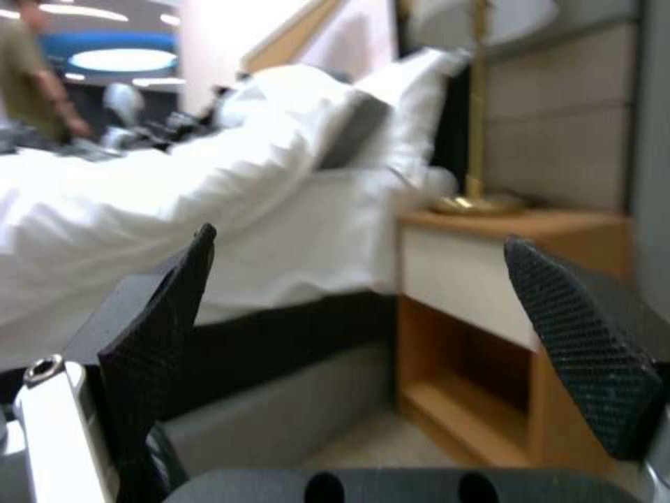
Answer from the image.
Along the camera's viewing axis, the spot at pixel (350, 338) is 84.5 centimetres out.
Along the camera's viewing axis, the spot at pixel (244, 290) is 64.3 centimetres out.
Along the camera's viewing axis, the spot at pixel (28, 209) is 43.7 centimetres out.
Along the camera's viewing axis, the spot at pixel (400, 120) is 92.5 centimetres out.
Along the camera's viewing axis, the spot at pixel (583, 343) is 8.5 centimetres out.
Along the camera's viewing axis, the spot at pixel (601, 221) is 62.4 centimetres out.
